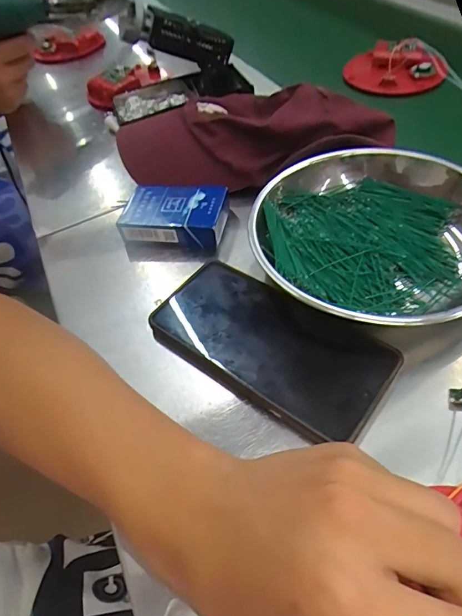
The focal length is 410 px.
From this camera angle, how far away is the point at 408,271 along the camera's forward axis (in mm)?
306

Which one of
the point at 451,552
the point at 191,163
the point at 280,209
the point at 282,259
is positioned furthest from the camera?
the point at 191,163

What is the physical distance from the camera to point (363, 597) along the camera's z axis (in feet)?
0.412

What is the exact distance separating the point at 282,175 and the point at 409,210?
112 mm

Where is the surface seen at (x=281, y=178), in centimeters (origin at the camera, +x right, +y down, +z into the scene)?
(4.4, -11.3, 35.9)

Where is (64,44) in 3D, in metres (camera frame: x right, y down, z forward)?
(-0.287, -0.454, 0.704)

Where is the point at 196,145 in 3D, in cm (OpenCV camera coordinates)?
(-3.4, -15.9, 40.1)

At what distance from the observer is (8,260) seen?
28.37 inches

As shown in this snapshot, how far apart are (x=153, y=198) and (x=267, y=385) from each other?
211mm

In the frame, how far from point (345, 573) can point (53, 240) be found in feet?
1.248

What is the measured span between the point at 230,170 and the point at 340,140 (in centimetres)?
10.5

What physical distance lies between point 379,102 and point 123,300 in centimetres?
42.9

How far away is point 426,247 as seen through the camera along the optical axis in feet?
1.042

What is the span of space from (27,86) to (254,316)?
0.588 m

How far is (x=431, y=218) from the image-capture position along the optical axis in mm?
343

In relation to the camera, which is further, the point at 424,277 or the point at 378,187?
the point at 378,187

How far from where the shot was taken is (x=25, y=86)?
63.7 cm

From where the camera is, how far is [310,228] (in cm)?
32.8

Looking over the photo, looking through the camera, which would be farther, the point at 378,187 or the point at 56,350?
the point at 378,187

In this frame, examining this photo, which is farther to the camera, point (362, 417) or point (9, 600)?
point (9, 600)

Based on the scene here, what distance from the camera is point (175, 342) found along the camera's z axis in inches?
11.35

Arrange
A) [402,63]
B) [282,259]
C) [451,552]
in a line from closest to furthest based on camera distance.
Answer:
[451,552]
[282,259]
[402,63]

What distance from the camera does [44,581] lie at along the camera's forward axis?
12.68 inches
